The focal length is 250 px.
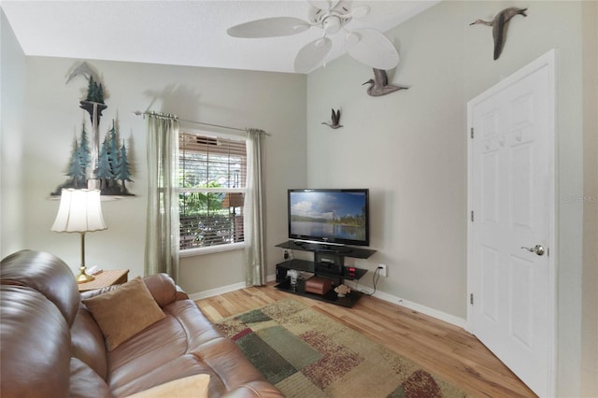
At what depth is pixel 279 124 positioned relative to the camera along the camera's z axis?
3676mm

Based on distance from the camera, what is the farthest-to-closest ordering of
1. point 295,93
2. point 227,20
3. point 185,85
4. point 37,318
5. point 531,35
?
point 295,93, point 185,85, point 227,20, point 531,35, point 37,318

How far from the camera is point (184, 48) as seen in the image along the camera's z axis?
2467mm

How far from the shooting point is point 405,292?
2773mm

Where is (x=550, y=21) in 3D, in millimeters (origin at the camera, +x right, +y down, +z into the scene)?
(1565, -1100, 1526)

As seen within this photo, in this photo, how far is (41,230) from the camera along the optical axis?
2262 mm

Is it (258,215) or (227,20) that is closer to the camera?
(227,20)

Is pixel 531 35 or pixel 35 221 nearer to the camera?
pixel 531 35

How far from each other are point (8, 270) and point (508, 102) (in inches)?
121

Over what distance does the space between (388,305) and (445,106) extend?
2.21 metres

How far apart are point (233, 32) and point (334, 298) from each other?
2.74 meters

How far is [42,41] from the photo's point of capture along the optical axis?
2.04 metres

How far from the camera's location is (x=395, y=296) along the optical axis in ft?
9.36

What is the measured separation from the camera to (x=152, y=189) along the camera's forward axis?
2658 mm

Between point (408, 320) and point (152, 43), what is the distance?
365 centimetres

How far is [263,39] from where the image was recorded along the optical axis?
8.46ft

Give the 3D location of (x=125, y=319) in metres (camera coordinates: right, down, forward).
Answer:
(-1.07, 0.74, 1.52)

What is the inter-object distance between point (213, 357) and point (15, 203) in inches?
84.4

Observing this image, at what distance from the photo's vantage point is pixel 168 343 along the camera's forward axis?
4.66ft

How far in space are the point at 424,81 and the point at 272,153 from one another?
2.07 m

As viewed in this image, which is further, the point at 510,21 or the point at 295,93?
the point at 295,93

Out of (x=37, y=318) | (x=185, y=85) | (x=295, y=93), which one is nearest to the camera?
(x=37, y=318)

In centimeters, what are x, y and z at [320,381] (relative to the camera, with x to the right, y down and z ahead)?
(14, 124, 167)
